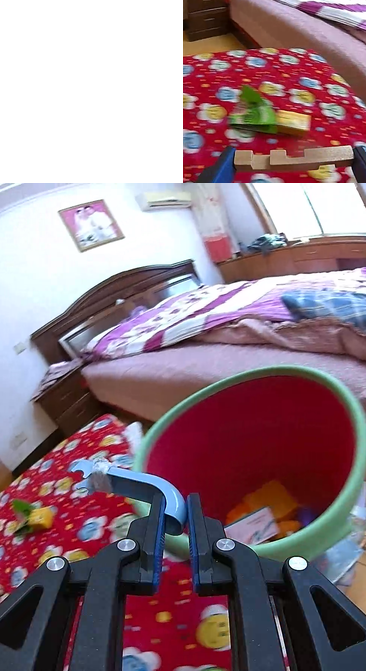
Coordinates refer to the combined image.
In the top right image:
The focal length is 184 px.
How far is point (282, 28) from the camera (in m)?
1.00
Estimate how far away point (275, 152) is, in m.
0.11
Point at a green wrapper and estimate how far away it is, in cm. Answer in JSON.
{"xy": [255, 115], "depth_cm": 25.0}
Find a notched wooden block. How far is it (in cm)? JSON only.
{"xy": [293, 159], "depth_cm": 10.5}
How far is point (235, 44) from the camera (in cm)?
151.1
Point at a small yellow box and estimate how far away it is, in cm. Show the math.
Position in the image: (293, 123)
Opposite edges: (276, 120), (310, 126)
Size in pixels = sqrt((310 - 276)^2 + (126 - 120)^2) = 35 px
Real size: about 4.6 cm
Distance from the camera = focal length * real size / size in pixels = 184 * 4.6 / 35 = 24.2 cm
